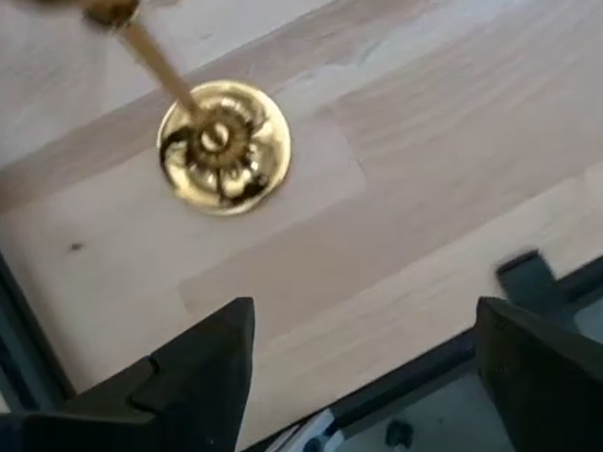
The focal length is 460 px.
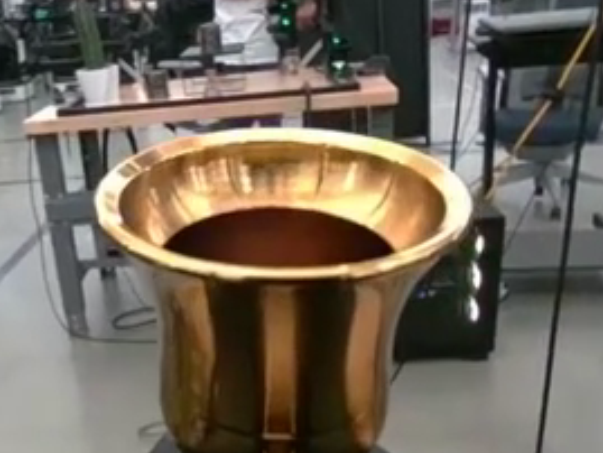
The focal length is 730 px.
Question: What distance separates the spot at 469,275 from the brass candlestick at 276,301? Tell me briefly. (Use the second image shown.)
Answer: It comes to 2433 millimeters.

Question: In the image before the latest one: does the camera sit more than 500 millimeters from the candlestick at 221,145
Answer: no

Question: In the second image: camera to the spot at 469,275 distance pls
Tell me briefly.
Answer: 2437 millimeters, roughly.

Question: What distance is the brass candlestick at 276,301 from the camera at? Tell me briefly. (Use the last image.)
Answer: Somewhere near 67 millimeters.

